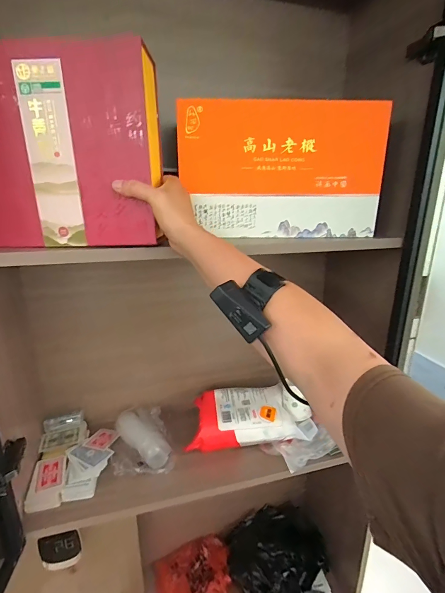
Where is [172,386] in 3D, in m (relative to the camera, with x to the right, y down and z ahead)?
(-0.130, 0.234, 0.849)

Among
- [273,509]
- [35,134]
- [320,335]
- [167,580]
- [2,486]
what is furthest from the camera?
[273,509]

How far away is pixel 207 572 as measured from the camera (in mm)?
893

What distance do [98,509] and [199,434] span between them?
228 mm

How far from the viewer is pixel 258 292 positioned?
0.378m

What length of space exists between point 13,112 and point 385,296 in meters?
0.667

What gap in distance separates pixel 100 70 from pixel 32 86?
0.286 ft

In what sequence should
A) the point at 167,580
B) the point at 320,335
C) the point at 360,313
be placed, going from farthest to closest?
the point at 167,580
the point at 360,313
the point at 320,335

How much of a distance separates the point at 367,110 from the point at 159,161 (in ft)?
1.222

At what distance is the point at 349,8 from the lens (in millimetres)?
679

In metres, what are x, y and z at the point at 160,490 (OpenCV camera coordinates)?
(-0.122, 0.381, 0.637)

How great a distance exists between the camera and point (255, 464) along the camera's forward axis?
727mm

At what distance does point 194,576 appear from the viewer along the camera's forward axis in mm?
899

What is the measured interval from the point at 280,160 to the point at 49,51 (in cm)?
35.3

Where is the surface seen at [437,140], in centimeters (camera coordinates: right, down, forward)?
(35.3, -25.6, 53.4)

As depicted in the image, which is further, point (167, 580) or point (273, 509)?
point (273, 509)

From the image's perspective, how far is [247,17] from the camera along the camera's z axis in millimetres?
895

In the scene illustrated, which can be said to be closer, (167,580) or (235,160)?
(235,160)

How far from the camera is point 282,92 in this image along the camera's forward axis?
941mm

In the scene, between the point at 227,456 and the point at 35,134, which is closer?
the point at 35,134

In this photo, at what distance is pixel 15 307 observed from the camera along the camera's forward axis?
0.626m

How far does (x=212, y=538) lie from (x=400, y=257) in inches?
38.13

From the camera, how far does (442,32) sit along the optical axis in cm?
48.5
